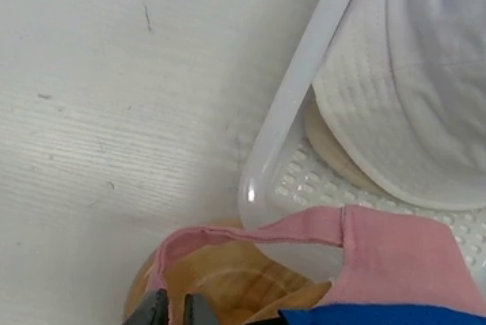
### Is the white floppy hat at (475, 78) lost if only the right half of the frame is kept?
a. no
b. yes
a

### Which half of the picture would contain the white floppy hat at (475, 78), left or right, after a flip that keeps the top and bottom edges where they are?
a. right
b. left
b

